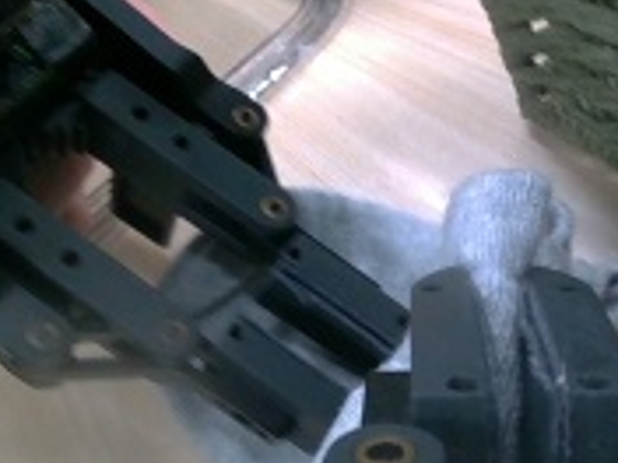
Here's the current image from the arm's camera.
the spot at (293, 159) vs the spot at (275, 254) depth delta: 77 mm
3D dist the spot at (124, 289) to the spot at (293, 159): 103 mm
Euclidean distance the spot at (324, 317) to the spot at (237, 377): 24 mm
camera range to the spot at (124, 289): 149 mm
the spot at (261, 285) depth (from camera): 166 mm
